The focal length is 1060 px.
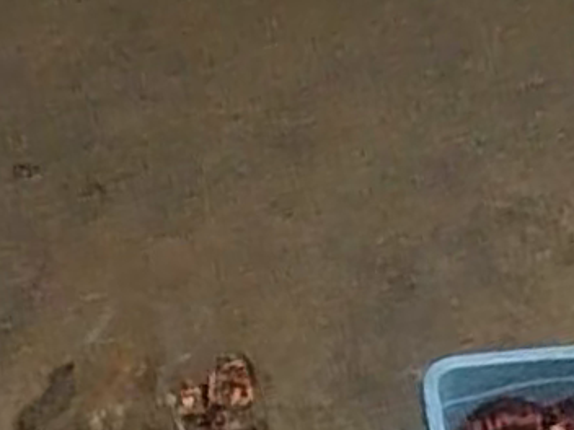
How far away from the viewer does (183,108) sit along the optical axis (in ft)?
4.843

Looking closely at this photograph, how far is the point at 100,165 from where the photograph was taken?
1.384 meters

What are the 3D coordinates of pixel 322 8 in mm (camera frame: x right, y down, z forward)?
(54, -309, 1637)

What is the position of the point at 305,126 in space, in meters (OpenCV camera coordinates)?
(0.025, -0.117, 1.428)

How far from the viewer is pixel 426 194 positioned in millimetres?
1295

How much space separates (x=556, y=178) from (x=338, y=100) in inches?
13.11

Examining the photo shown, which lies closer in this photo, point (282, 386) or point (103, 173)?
point (282, 386)

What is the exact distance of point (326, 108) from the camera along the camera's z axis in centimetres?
145.2

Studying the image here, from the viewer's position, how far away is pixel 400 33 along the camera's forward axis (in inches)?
60.89

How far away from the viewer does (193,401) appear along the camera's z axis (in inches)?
37.41

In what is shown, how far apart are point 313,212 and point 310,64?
1.038ft

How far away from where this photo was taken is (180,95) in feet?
4.928

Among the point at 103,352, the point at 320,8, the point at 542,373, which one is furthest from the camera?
the point at 320,8

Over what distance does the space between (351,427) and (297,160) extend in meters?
0.428

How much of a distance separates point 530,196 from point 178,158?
1.486 ft

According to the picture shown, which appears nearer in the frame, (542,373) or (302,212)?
(542,373)

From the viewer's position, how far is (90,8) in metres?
1.725

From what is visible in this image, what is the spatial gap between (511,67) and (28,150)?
2.151 feet

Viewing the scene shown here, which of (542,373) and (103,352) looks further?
(103,352)

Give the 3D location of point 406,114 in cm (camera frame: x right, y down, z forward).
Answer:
(15.9, -13.2, 141.7)

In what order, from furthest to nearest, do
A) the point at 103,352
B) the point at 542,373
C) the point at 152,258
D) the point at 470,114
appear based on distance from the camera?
1. the point at 470,114
2. the point at 152,258
3. the point at 103,352
4. the point at 542,373

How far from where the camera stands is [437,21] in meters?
1.552

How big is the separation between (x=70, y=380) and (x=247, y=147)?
0.442m
